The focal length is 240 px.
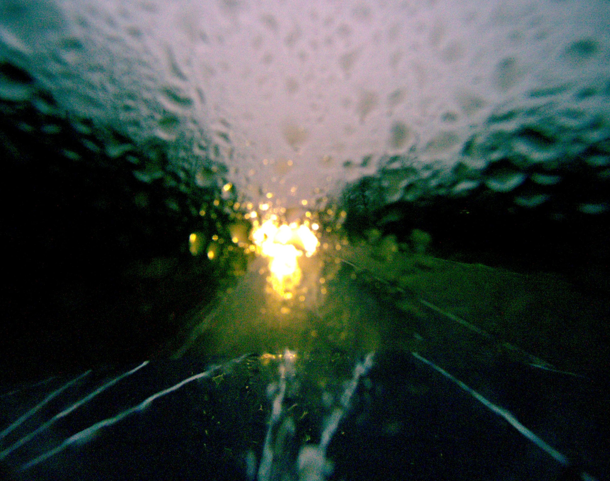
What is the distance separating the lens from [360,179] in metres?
49.4

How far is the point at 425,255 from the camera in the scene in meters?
12.5

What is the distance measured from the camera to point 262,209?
3214mm

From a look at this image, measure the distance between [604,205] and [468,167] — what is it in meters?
19.2

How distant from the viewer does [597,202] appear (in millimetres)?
10865

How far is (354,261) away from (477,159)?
2273 centimetres

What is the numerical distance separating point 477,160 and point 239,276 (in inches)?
1152

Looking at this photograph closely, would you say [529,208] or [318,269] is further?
[529,208]

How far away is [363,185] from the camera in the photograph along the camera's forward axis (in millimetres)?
49878

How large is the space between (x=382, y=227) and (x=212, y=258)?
2182cm

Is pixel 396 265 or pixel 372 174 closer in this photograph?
pixel 396 265

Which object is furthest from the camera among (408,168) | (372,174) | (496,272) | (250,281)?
(372,174)

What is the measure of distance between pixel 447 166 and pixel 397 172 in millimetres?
9194

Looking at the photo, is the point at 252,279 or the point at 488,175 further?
the point at 488,175

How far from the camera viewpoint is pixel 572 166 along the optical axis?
1086 cm

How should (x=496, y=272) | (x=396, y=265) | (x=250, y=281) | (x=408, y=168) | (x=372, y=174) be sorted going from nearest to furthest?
(x=250, y=281) → (x=496, y=272) → (x=396, y=265) → (x=408, y=168) → (x=372, y=174)

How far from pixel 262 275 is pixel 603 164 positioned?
13784mm

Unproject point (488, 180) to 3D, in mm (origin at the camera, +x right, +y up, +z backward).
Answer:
(11285, 3762, -15578)

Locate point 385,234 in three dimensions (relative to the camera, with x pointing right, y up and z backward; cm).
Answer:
(912, 73, -2853)

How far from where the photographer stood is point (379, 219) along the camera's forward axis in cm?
3181

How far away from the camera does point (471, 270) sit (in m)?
8.65

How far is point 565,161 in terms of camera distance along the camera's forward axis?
11242 millimetres

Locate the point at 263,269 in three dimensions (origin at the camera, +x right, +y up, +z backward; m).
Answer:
(-1.74, -1.20, -9.83)
